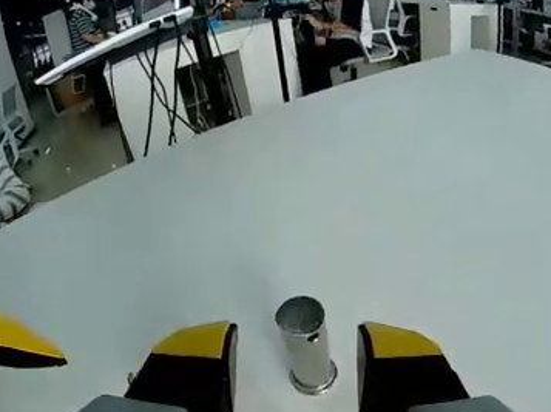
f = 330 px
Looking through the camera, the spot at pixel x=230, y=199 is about 31.2cm away.
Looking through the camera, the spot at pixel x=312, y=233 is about 25.6cm away.
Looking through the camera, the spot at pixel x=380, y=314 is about 18.6cm away.
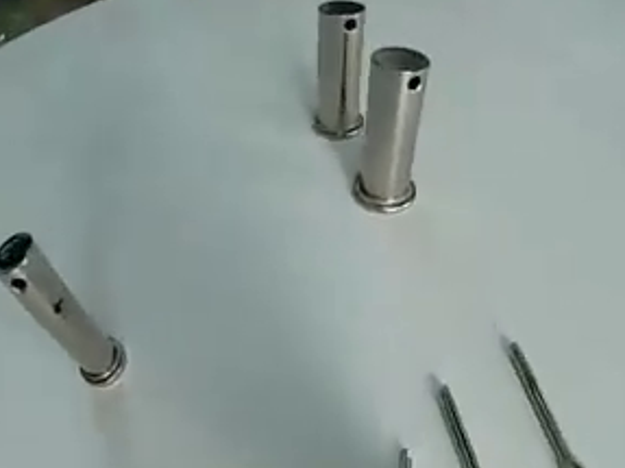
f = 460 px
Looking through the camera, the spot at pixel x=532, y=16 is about 35.6cm away.
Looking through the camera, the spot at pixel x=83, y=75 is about 29.9cm away.
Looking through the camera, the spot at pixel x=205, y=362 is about 14.7cm away.
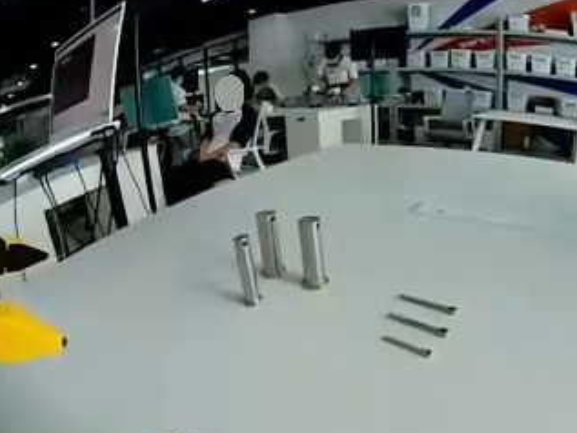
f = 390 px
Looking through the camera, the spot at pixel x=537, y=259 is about 34.8cm away.
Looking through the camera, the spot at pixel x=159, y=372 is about 26.3cm away.
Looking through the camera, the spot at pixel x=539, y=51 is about 389.4cm away.
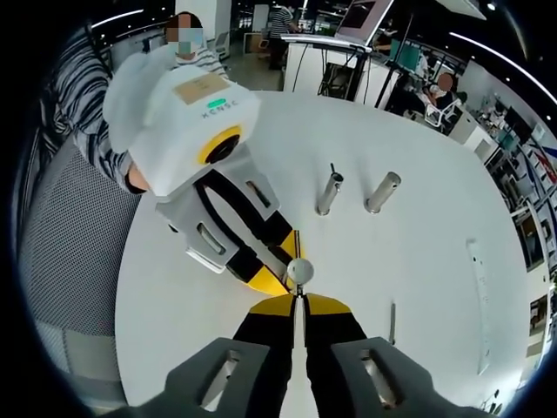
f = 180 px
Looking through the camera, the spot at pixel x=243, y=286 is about 17.4cm away.
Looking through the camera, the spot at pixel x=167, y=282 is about 16.2cm away.
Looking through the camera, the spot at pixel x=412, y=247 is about 21.8cm away.
